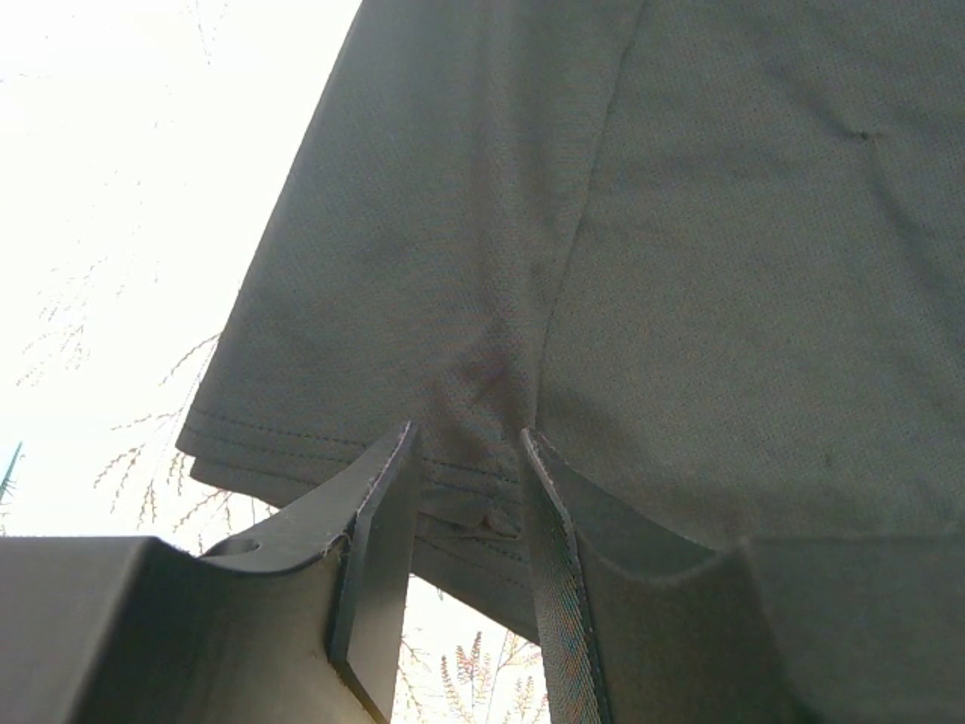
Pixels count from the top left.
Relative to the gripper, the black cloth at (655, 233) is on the right.
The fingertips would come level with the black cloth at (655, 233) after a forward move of 7.1 cm.
